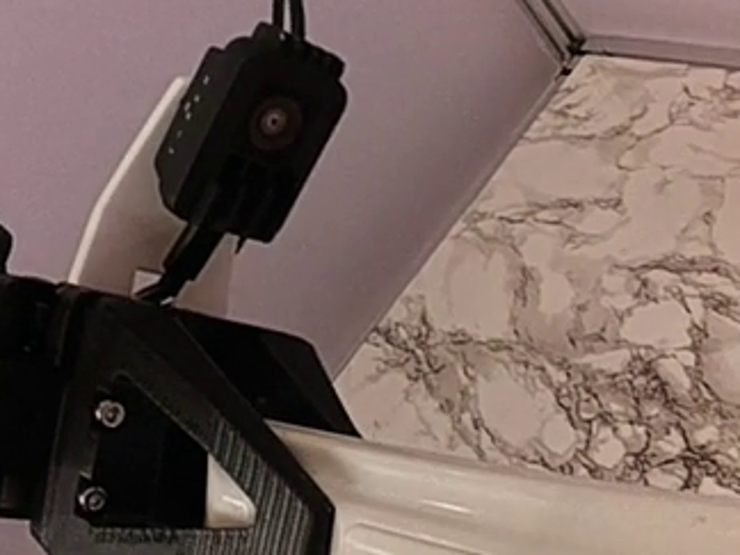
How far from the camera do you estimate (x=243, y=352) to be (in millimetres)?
203

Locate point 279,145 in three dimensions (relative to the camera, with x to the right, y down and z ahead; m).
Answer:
(-0.024, -0.035, 0.204)

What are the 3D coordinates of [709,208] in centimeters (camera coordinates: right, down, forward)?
(25.4, -5.1, 55.3)

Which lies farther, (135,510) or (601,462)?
(601,462)

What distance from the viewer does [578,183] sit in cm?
66.4

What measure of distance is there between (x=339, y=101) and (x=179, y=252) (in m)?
0.060

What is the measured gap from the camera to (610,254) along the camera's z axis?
1.946 feet

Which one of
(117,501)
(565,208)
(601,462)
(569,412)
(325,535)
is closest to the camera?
(325,535)

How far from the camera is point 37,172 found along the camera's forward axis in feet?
2.031

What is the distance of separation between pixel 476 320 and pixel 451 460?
1.713ft

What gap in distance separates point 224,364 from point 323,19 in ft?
1.874

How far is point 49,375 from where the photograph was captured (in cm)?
18.7

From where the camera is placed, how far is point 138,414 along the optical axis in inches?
6.99

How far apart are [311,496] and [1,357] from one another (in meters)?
0.092

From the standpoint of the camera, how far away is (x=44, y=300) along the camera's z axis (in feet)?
0.619

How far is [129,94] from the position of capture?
2.103ft

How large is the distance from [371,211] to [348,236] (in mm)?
34

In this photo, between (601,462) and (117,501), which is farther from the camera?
(601,462)

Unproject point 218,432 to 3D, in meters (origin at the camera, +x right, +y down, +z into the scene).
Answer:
(-0.031, 0.032, 0.158)

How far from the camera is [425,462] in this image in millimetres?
137

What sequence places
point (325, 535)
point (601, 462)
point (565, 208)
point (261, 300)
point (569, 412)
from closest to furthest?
point (325, 535)
point (601, 462)
point (569, 412)
point (565, 208)
point (261, 300)

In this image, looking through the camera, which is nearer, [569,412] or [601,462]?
[601,462]

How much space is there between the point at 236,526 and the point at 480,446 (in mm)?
430
